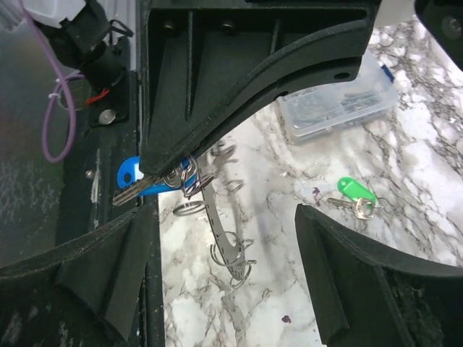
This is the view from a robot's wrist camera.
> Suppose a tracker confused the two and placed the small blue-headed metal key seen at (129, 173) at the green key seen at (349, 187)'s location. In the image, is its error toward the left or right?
right
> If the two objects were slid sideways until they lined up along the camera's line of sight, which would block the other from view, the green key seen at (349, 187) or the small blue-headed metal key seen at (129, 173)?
the small blue-headed metal key
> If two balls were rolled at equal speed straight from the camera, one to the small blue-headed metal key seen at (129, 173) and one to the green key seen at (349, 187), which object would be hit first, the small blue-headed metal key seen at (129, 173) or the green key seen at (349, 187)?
the small blue-headed metal key
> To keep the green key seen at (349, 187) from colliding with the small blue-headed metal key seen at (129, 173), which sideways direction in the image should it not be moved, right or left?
left
